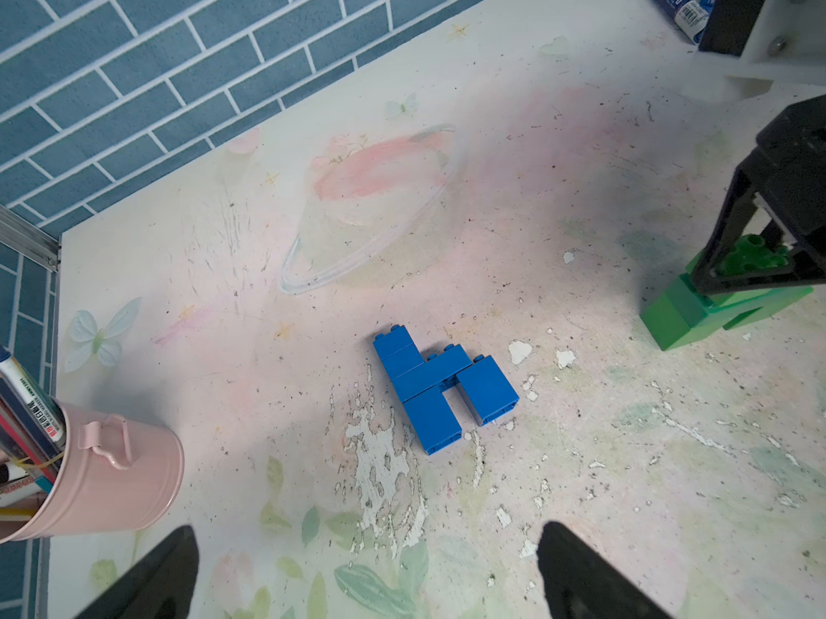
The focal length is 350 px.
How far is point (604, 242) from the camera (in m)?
0.318
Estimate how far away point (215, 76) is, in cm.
46.4
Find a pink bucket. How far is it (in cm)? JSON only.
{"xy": [115, 488], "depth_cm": 27.1}
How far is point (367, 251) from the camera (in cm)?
37.8
